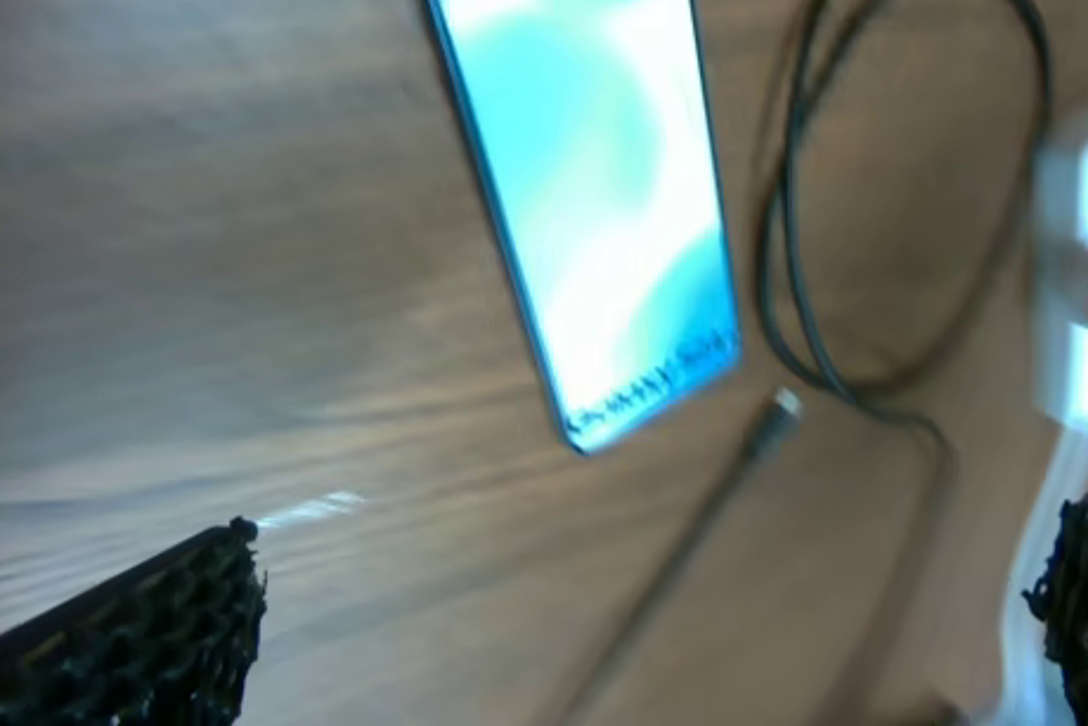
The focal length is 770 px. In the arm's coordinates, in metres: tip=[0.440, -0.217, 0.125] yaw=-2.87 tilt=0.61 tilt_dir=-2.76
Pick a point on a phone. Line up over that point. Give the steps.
Phone: pixel (564, 1)
Spot straight below the gripper: (333, 268)
Offset right in the picture ≈ 0.061 m
Offset up in the picture ≈ 0.063 m
Picture right, in the arm's axes = (cos(yaw), sin(yaw)) = (cos(-2.87), sin(-2.87)) = (-0.963, -0.268)
Picture up, in the arm's axes = (-sin(yaw), cos(yaw)) = (0.268, -0.963)
Move = offset right * picture right + offset up * picture up = 0.061 * (-0.963, -0.268) + 0.063 * (0.268, -0.963) = (-0.042, -0.077) m
Goal = tip + move = (0.440, -0.217) + (-0.042, -0.077) = (0.398, -0.294) m
Length of the move = sqrt((-0.042)^2 + (-0.077)^2) = 0.088 m
Lined up to begin with (within 0.02 m)? 0.088 >= 0.02, so no
